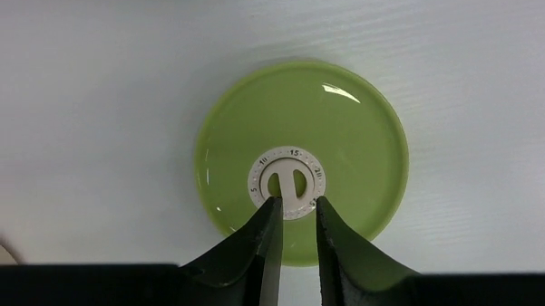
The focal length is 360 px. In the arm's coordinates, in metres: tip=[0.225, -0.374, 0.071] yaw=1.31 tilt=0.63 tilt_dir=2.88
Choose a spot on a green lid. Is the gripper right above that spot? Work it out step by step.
Green lid: pixel (309, 110)
Spot straight below the gripper: (298, 175)
Error right in the image ≈ 0.006 m
Error up in the image ≈ 0.035 m
Image right, in the arm's axes = (cos(yaw), sin(yaw)) = (cos(1.31), sin(1.31)) = (0.258, 0.966)
Image up, in the arm's axes = (-sin(yaw), cos(yaw)) = (-0.966, 0.258)
Move = error right × image right + error up × image up = 0.006 × (0.258, 0.966) + 0.035 × (-0.966, 0.258) = (-0.032, 0.015) m
New position = tip + move = (0.225, -0.374) + (-0.032, 0.015) = (0.193, -0.359) m
Length of the move = √((-0.032)² + 0.015²) = 0.035 m
Lined up (within 0.02 m)? 0.035 ≥ 0.02, so no
